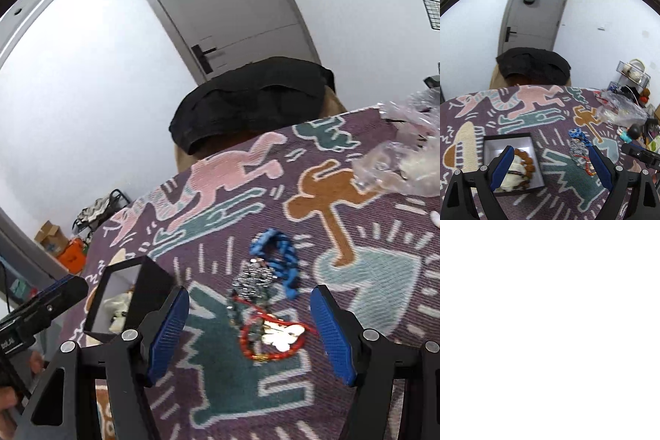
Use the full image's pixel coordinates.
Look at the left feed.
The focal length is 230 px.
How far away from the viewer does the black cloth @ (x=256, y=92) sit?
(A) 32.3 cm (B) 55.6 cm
B

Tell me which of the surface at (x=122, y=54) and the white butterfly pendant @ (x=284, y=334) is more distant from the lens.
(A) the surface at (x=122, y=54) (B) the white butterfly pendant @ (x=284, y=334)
A

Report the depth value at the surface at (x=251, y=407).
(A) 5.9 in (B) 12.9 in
A

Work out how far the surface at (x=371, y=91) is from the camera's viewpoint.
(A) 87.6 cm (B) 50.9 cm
A

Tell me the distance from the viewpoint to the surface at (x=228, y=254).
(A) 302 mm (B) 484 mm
A

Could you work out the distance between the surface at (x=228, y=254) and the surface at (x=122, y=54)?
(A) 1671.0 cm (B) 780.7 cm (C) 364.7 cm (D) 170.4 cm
D

